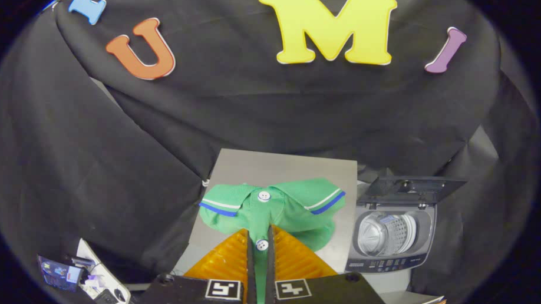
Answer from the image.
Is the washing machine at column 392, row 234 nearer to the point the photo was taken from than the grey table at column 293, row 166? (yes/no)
No.
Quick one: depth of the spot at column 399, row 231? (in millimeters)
It's about 612 mm away.
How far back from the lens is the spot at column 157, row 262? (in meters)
That's 1.086 m.
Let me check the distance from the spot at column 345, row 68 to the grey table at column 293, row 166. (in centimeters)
It comes to 39.7 cm.
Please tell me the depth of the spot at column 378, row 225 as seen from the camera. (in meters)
Estimated at 0.836 m.
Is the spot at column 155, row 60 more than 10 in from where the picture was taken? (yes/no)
Yes.
